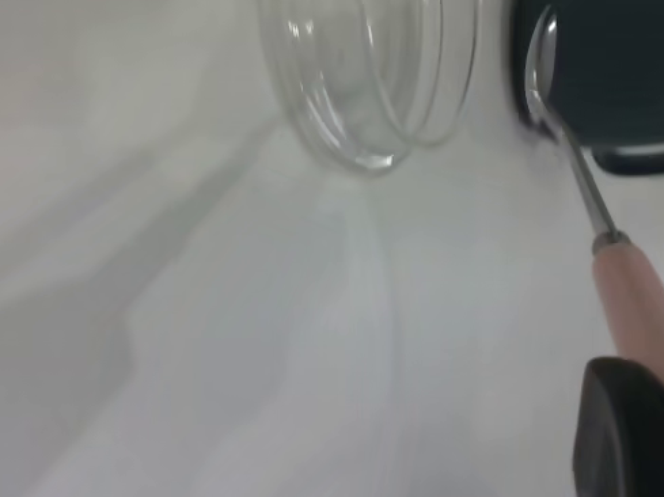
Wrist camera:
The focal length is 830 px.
Prompt: Estimate depth: pixel (551, 110). Give it in cm.
Response: 34.3cm or so.

Prompt: Find out if pixel (266, 314) is farther than 10cm from the camera
Response: yes

Prompt: Which sits in front relative to the camera, pixel (333, 158) or pixel (598, 163)?
Response: pixel (333, 158)

Prompt: Of pixel (338, 212) and pixel (208, 11), which has the smaller depth?
Response: It looks like pixel (208, 11) is nearer.

Prompt: Range to pixel (250, 143) in cm?
Response: Depth: 20.0cm.

